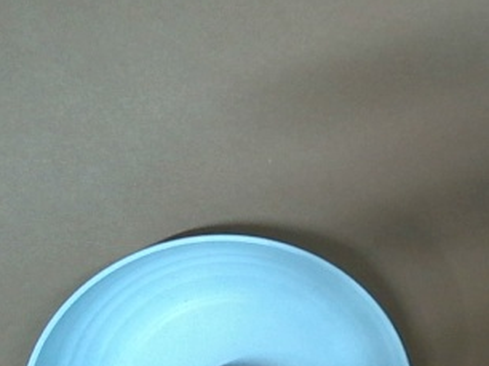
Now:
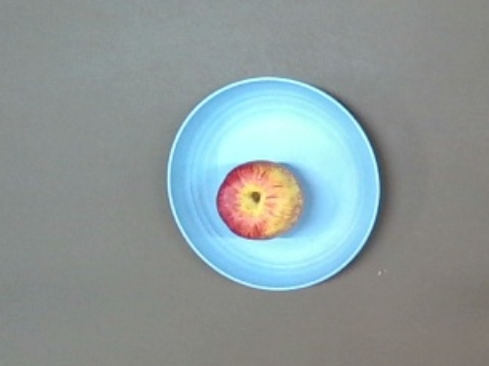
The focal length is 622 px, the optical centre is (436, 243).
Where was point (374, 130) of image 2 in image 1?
[349, 250]
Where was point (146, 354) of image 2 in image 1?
out of view
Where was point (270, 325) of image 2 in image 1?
out of view
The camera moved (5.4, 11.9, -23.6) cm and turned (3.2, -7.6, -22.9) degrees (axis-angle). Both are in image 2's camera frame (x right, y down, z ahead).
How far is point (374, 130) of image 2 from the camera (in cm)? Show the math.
Match in image 1: (349, 250)
Lens distortion: small
Without the rotation = (349, 250) rotated by (-3.2, 7.6, 22.9) degrees = (427, 266)
Parallax in y = 266 - 130 = 136 px
Pixels from centre = 266 - 243 = 23 px
Depth = (focal length · move down - pixels from centre · move ahead) / parallax = (622 · 11.9 - 23 · (-23.6)) / 136 = (7401.8 - (-542.8)) / 136 = 7944.6 / 136 = 58.4 cm
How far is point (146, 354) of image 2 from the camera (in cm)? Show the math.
Match in image 1: out of view, so can't triangulate
Estimated depth ≈ 63.1 cm
